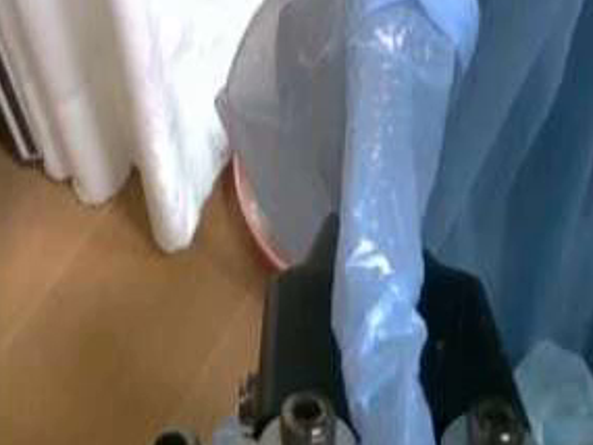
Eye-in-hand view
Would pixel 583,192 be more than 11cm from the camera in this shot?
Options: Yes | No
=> Yes
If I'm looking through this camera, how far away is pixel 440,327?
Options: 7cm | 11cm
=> 11cm
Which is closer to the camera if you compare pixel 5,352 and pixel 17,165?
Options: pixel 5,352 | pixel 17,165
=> pixel 5,352
